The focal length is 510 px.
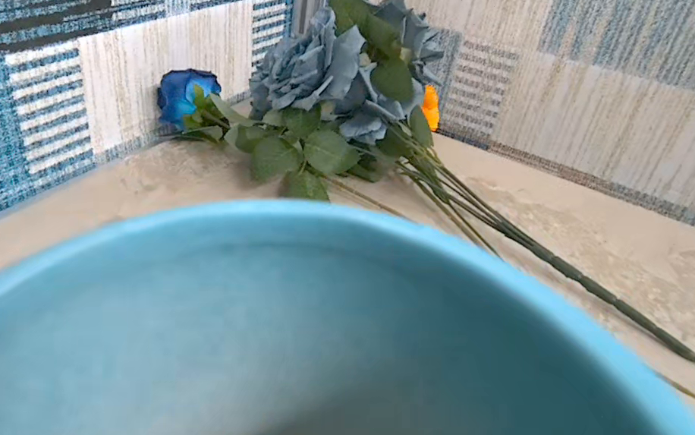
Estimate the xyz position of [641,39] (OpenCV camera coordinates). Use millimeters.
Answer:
(289, -168, 565)

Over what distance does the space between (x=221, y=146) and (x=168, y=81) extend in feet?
0.270

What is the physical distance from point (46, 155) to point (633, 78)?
0.597 m

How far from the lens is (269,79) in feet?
1.547

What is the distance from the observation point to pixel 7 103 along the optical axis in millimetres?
393

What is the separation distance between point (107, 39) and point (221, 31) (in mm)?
165

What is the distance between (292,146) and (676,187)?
426 mm

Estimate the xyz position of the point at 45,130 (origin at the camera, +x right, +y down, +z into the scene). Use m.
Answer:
(-0.280, -0.075, 0.432)

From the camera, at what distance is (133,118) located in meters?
0.518

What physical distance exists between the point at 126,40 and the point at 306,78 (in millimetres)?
196

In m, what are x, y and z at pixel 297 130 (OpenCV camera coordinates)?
(-0.047, -0.071, 0.440)

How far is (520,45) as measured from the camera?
61.9 cm

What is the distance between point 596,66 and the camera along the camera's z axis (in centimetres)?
59.3

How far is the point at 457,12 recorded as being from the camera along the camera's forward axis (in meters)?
0.636

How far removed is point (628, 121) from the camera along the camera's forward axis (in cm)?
60.0

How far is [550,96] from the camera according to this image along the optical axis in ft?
2.056

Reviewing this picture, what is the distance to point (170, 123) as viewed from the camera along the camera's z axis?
52.3 cm

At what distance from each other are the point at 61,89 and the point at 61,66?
2.0 cm
